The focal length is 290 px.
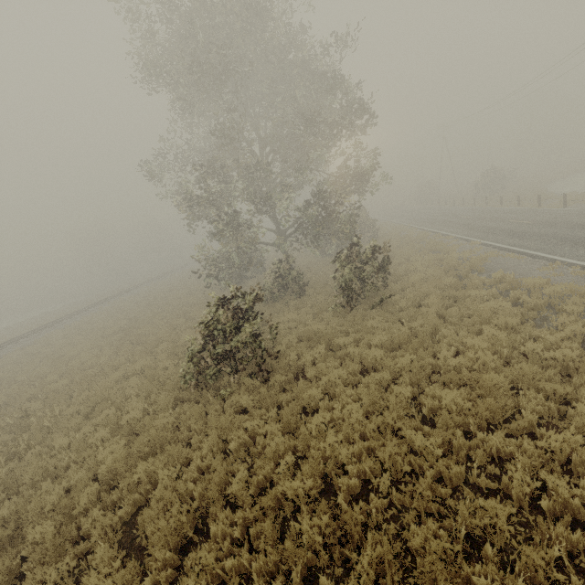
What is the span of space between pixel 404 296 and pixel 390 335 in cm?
379

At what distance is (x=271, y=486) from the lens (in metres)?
5.99

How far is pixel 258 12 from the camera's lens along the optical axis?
47.8 feet

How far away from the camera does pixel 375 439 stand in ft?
20.2

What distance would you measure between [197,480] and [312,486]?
2707 mm

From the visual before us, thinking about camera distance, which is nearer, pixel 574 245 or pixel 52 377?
pixel 574 245

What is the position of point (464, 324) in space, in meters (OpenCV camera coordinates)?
(5.68, 1.07, 9.65)

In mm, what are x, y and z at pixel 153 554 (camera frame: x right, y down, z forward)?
(-2375, 4463, 4984)

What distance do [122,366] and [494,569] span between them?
14238 millimetres

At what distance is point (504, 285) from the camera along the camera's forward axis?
1122 centimetres

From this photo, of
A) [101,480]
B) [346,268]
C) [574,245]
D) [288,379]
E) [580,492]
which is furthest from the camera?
[574,245]

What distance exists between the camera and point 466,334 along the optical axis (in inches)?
350

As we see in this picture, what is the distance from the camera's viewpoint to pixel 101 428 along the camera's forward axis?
29.0 feet

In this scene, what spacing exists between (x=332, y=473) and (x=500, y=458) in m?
3.06

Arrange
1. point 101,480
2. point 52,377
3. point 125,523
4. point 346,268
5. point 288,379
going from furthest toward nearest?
point 52,377 > point 346,268 > point 288,379 > point 101,480 > point 125,523

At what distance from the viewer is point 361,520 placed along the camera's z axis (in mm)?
4840

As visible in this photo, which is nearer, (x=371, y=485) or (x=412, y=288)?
(x=371, y=485)

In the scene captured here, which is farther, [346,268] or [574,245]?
[574,245]

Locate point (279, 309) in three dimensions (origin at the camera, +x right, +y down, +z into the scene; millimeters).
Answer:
(-709, 904, 15641)

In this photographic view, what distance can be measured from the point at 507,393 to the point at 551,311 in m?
4.54

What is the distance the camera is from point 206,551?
451 centimetres
